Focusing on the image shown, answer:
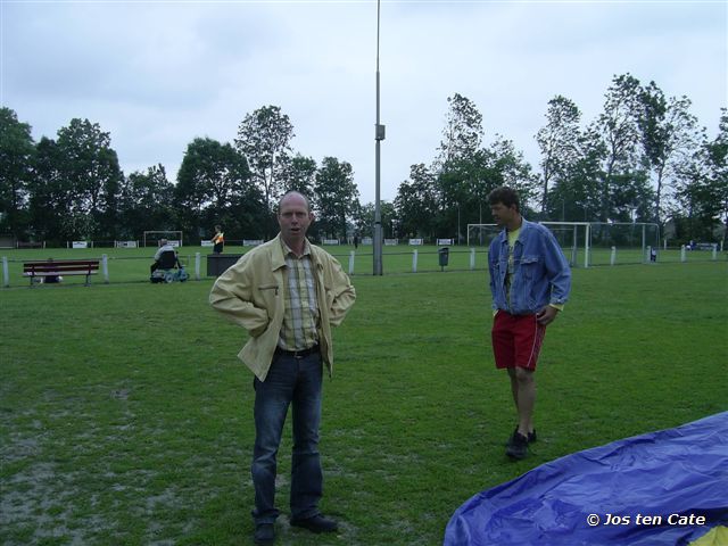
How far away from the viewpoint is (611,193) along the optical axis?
69562mm

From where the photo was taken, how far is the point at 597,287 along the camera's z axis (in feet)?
59.5

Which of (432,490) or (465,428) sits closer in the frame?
(432,490)

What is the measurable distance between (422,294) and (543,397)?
10.1 metres

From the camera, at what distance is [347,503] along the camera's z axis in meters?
3.87

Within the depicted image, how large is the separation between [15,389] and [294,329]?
4.63m

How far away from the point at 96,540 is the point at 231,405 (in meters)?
2.67

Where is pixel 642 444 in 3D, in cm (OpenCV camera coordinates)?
(189, 116, 422)

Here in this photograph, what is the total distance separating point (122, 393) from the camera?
6.52 metres

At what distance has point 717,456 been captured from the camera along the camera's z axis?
357 centimetres

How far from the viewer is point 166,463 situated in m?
4.54

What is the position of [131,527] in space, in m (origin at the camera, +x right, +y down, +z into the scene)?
(-1.32, 1.44, 3.53)

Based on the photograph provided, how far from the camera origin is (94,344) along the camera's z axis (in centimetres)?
917

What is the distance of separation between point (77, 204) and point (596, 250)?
65.3 meters

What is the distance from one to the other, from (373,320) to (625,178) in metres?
64.6

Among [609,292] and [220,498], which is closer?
[220,498]

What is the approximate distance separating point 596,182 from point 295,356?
72.8 metres

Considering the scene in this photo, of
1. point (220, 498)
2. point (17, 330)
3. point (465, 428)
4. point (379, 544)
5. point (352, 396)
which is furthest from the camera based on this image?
point (17, 330)

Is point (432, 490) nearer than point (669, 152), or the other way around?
point (432, 490)

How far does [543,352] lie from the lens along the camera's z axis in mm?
8602

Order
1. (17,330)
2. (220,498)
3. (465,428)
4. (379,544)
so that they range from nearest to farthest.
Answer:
(379,544), (220,498), (465,428), (17,330)

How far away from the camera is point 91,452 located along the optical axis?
4.80m

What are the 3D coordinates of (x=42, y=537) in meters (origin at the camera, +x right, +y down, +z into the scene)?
(-1.76, 1.45, 3.41)
